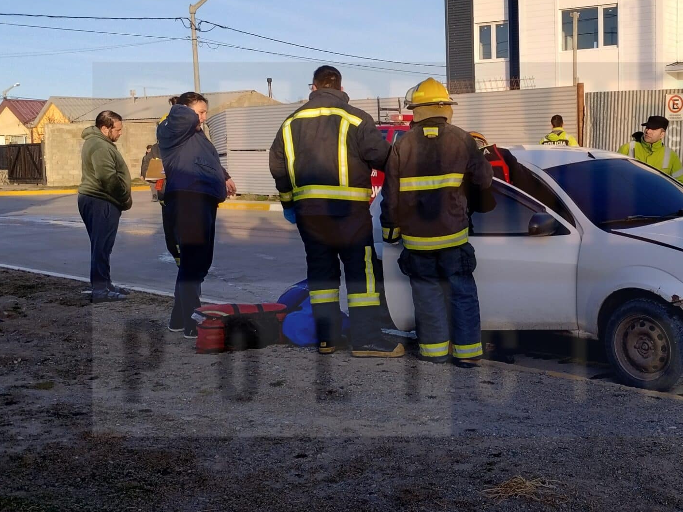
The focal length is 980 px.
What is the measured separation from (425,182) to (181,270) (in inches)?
91.1

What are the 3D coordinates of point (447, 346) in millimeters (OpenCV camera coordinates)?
(661, 561, 6090)

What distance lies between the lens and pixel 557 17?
3072 centimetres

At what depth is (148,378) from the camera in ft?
19.6

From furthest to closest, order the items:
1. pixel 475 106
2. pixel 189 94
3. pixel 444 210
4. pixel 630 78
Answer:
pixel 630 78, pixel 475 106, pixel 189 94, pixel 444 210

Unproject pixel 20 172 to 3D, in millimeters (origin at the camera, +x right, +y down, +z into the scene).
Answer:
(-13698, -3614, 44051)

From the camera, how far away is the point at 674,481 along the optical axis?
3.75 m

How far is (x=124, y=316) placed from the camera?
26.7 ft

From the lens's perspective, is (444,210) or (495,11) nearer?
(444,210)

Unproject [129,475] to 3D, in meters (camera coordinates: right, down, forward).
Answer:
(-0.84, 0.88, 4.06)

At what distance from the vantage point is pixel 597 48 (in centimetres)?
3006

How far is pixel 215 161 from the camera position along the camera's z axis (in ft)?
24.3

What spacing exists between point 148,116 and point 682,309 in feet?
171

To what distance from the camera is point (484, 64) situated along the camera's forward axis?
33491 millimetres

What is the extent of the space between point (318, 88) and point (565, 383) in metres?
2.40

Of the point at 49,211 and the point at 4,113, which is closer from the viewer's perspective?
the point at 49,211

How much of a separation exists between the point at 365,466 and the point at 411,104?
267cm

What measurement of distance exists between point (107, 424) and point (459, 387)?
189 cm

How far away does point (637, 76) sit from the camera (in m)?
29.4

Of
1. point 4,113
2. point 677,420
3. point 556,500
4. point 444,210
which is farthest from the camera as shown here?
point 4,113

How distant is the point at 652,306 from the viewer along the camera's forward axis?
5457 mm

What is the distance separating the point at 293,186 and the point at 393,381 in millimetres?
1447

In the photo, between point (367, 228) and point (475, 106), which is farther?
point (475, 106)
